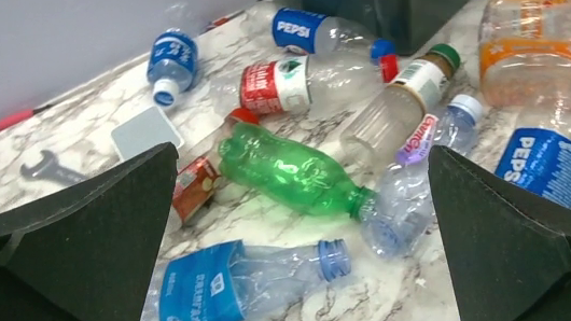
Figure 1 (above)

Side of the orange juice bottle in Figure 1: right.
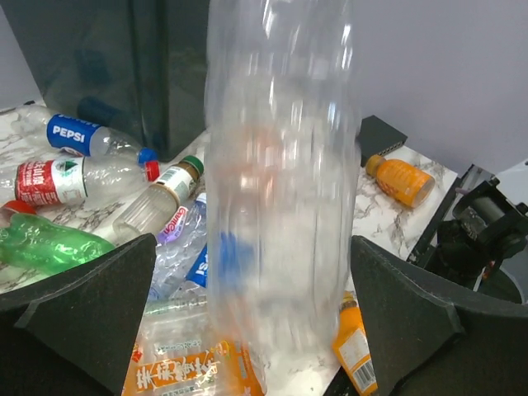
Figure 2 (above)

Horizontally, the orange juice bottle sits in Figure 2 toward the right.
